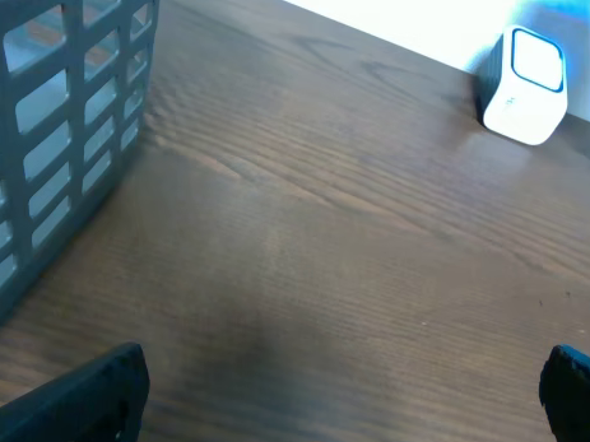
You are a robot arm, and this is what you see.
<question>Say whether the spot at pixel x=263, y=65 is located less than 70 cm from the camera that shot this. Answer yes or no.</question>
<answer>yes</answer>
<question>Who is nearer to the camera, the spot at pixel x=484, y=203 or the spot at pixel x=233, y=26?</question>
<answer>spot at pixel x=484, y=203</answer>
<question>Looking at this photo, what's the depth of the spot at pixel x=275, y=205? In centimetres, please. Round it. Digits only.</question>
<answer>31</answer>
<question>is the spot at pixel x=105, y=117 nearer to camera compared to the spot at pixel x=433, y=82
Answer yes or no.</question>
<answer>yes</answer>
<question>Measure how far the spot at pixel x=433, y=82 and the spot at pixel x=158, y=422 are from each other. In centimetres, please. Round it. Digits only.</question>
<answer>49</answer>
<question>Depth of the spot at pixel x=158, y=422 from the viewer? In centimetres, please. Round it. Digits only.</question>
<answer>20</answer>
